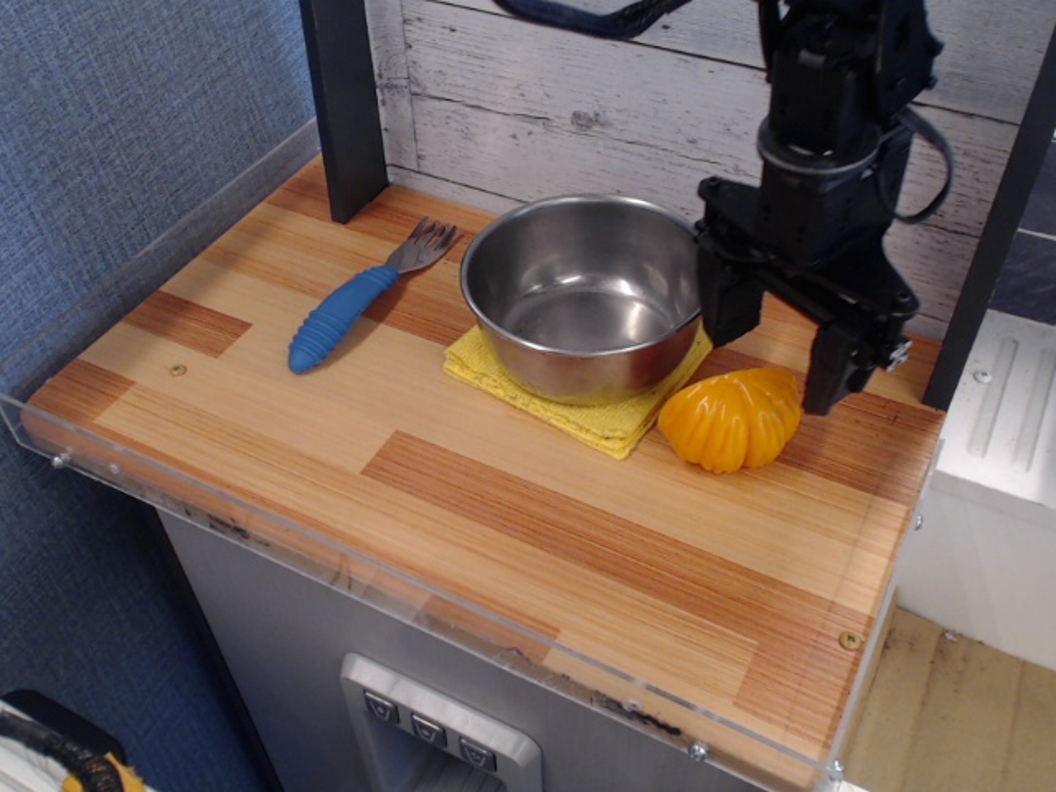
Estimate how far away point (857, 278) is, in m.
0.355
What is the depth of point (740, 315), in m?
0.428
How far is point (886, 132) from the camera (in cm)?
34.0
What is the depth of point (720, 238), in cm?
39.8
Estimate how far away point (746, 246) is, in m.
0.399
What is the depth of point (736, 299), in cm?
41.9
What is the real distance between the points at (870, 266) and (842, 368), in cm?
3.8
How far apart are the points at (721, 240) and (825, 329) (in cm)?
5.9
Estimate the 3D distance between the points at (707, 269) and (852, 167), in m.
0.088
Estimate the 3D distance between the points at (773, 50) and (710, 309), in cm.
11.9
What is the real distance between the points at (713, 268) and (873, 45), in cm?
11.2
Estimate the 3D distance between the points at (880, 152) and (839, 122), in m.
0.034
